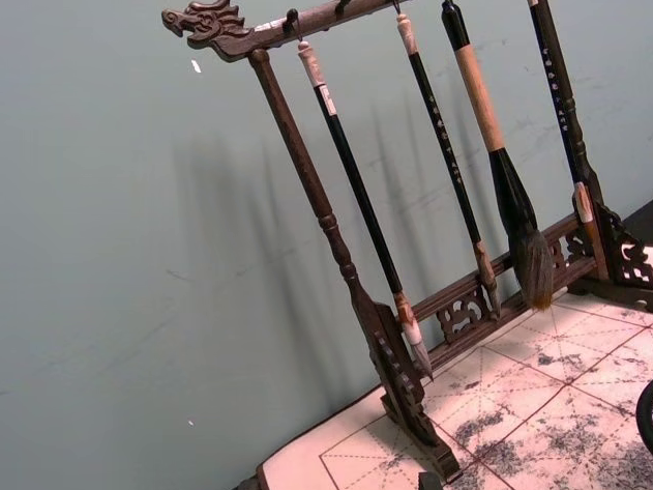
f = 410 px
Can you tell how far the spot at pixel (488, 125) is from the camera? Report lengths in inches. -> Around 12.6 inches.
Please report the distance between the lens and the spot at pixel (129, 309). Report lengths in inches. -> Around 13.7 inches.
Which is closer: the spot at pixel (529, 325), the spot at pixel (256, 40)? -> The spot at pixel (256, 40).
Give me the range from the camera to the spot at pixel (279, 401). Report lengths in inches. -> Around 15.8 inches.
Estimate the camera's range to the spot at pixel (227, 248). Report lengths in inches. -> Around 14.6 inches.
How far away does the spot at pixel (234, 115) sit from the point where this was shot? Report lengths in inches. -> Around 14.2 inches.
